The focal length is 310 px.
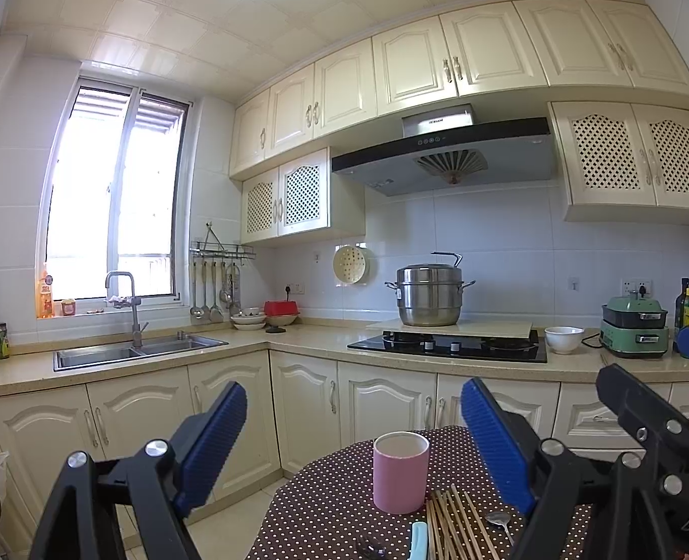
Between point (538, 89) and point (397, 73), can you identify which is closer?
point (538, 89)

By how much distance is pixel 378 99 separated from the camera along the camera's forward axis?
3.945 ft

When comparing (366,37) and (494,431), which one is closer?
(494,431)

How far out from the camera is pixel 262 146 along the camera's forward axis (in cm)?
164.4

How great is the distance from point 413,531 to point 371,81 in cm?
155.6

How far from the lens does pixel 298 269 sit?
2.023 metres

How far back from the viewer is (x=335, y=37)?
4.189ft

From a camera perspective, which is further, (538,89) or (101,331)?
(101,331)

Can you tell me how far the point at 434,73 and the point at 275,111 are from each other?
0.956 meters

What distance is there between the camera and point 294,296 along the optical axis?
6.704 ft

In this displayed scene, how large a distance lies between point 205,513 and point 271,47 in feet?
7.626

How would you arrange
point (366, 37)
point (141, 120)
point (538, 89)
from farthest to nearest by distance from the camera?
point (141, 120), point (366, 37), point (538, 89)

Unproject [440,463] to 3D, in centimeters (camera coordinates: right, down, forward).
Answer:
(17.3, 33.1, 47.0)

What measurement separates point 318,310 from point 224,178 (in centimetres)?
105.1

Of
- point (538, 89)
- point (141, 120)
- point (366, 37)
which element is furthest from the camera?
point (141, 120)

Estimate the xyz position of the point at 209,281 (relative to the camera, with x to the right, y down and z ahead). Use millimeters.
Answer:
(-798, -3, 1711)

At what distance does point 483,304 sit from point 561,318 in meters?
0.390

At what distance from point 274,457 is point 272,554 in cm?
124.7

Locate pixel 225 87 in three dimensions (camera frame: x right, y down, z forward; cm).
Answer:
(-77.4, -126.2, 162.4)

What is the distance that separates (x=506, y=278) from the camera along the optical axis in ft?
4.227

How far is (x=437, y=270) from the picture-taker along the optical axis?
116.1cm

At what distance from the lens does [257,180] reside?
183.2 cm

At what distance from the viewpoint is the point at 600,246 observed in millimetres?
1014
